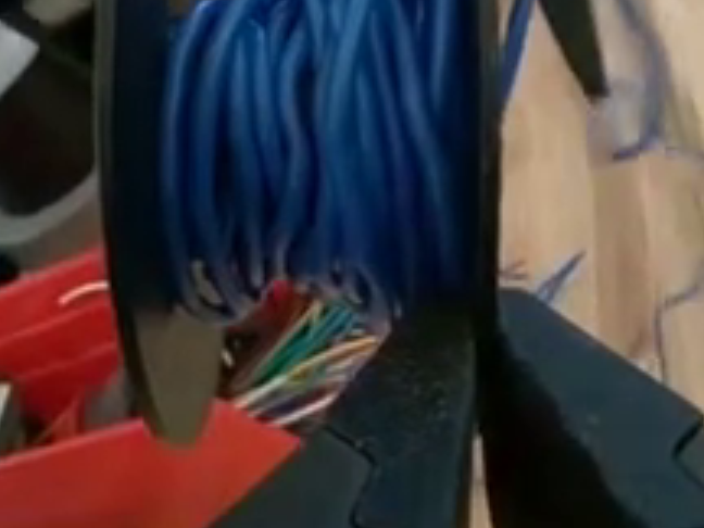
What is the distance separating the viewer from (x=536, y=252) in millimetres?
473

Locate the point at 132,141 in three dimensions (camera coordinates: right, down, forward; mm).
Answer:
(-25, -14, 119)

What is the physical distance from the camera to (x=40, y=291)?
48.5 centimetres

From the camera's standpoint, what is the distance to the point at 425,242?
11.8 cm

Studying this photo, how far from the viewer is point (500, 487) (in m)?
0.095

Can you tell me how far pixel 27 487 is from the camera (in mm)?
422

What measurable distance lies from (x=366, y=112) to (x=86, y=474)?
32.5cm

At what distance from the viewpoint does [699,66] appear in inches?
19.20

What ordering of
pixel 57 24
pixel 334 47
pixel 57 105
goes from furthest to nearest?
pixel 57 105, pixel 57 24, pixel 334 47

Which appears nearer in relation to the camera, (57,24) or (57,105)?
(57,24)

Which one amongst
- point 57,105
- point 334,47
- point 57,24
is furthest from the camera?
point 57,105

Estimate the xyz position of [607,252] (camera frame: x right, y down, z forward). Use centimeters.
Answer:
(10.9, -0.6, 45.1)

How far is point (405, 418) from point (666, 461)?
1.8 cm

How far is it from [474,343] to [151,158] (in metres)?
0.050

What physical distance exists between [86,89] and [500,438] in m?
0.570

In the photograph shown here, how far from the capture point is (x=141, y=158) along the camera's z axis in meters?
0.120

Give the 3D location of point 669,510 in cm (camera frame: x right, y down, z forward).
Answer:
(1.9, 1.4, 6.3)

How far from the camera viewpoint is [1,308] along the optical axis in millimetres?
496

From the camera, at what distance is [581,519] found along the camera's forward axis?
2.76 inches

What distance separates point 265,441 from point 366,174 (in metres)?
0.284
